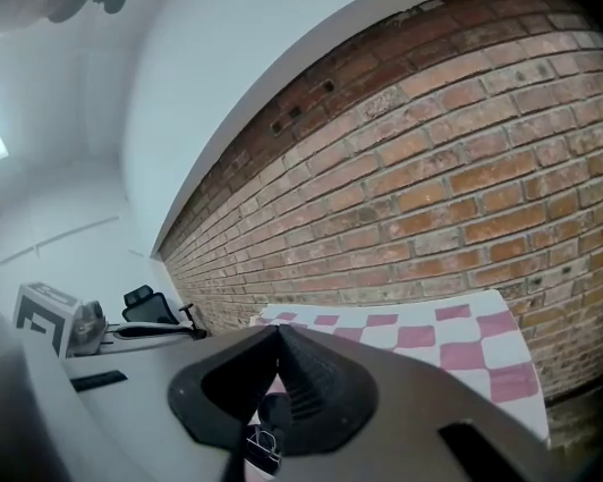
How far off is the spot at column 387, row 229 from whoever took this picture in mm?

416 mm.

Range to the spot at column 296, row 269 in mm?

617 mm.

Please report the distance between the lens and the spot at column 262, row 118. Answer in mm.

483 mm.

